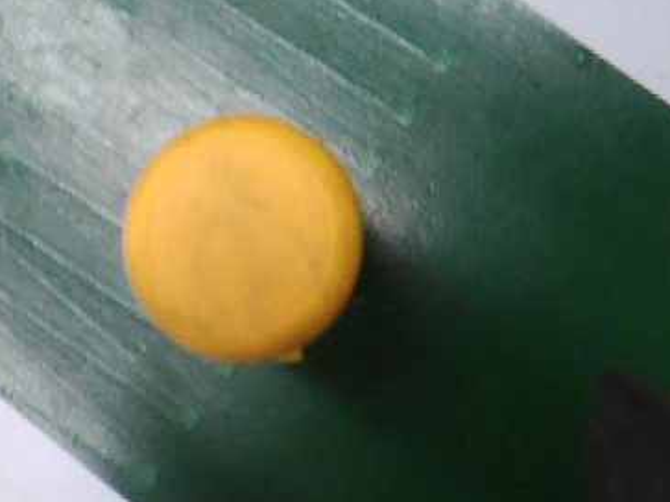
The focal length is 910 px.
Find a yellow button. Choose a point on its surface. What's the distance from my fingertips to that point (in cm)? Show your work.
Where the fingertips would meet: at (296, 455), depth ≈ 11.7 cm
Yellow button: at (244, 235), depth ≈ 13.7 cm
Forward = object depth − fingertip depth = 13.7 − 11.7 = 2.0 cm
Right of the fingertips ≈ -0.7 cm
Down from the fingertips ≈ -2.7 cm
Total distance = √(forward² + right² + down²) = √(2.0² + (-0.7)² + (-2.7)²) = 3.4 cm
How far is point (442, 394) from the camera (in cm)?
21.0
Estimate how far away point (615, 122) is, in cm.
21.1
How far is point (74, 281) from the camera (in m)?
0.219
